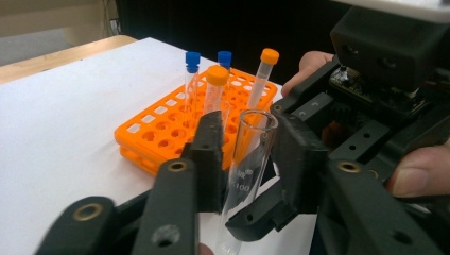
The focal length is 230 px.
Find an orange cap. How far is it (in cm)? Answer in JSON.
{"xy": [215, 71], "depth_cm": 21.8}
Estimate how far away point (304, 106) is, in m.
0.143
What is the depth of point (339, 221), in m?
0.067
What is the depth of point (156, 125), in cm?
27.1
